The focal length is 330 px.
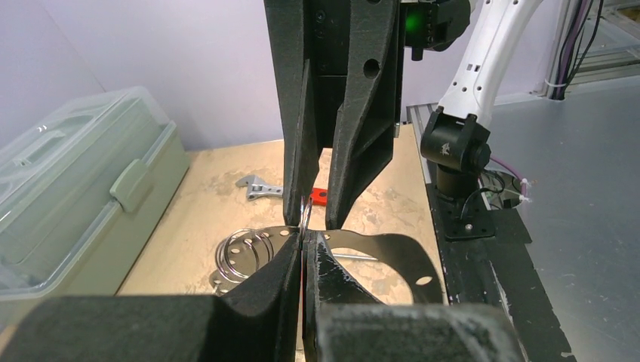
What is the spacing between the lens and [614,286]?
0.379 meters

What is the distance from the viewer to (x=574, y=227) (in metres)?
0.447

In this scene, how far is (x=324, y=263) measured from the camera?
10.6cm

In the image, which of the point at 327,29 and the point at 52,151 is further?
the point at 52,151

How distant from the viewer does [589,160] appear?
0.532 metres

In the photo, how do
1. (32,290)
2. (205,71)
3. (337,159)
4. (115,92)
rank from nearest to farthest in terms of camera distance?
(337,159) → (32,290) → (115,92) → (205,71)

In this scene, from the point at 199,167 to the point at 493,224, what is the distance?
0.632m

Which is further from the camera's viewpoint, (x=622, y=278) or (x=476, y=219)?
(x=476, y=219)

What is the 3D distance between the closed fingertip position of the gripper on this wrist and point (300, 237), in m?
0.012

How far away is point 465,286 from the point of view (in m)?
0.422

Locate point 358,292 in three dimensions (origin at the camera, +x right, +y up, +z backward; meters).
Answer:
(0.009, -0.027, -0.082)

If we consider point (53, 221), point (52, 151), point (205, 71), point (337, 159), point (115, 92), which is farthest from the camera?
point (205, 71)

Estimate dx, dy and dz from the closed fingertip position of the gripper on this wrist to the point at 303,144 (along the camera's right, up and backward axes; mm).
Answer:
(-3, 44, -13)

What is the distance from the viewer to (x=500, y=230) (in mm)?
468

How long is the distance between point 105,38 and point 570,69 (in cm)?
99.0

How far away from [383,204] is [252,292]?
497mm

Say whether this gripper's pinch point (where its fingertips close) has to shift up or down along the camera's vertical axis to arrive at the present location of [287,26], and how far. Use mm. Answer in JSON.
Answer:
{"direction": "up", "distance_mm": 102}

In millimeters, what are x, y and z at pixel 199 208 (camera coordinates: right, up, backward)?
(-255, -50, -658)

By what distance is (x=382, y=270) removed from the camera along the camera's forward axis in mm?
469

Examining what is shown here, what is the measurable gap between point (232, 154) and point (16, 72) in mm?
428

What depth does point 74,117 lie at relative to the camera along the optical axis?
606mm

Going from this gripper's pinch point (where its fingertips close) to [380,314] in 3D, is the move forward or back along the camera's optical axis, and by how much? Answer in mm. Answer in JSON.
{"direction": "back", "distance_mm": 115}

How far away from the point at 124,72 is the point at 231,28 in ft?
0.998

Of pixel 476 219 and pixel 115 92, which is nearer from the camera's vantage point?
pixel 476 219

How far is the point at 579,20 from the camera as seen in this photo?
1.895 ft

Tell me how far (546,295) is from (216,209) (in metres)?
0.555

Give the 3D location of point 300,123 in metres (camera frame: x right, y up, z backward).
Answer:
(-0.012, 0.030, -0.160)
